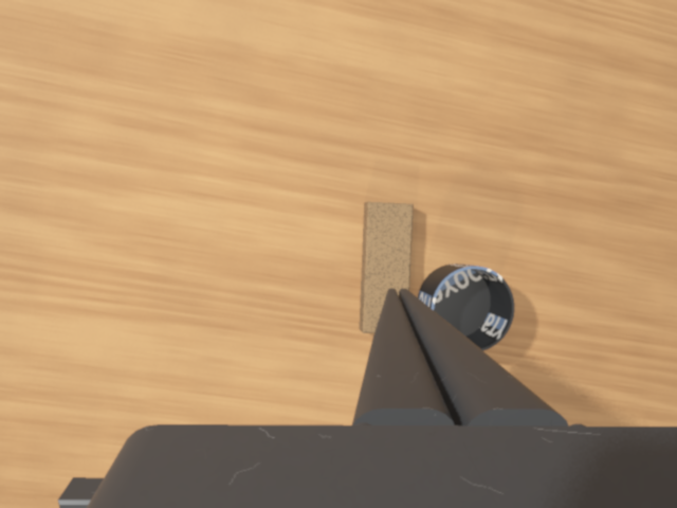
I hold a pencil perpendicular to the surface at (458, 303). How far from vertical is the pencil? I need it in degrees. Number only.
0

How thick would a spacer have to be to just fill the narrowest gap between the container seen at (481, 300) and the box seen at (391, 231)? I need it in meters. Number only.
0.007

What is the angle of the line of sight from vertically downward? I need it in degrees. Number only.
8

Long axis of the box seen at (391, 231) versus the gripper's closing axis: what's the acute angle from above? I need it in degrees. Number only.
88

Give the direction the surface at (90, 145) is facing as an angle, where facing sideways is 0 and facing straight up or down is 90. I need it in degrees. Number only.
90

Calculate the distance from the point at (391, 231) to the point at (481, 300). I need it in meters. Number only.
0.064

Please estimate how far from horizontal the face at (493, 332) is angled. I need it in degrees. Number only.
89

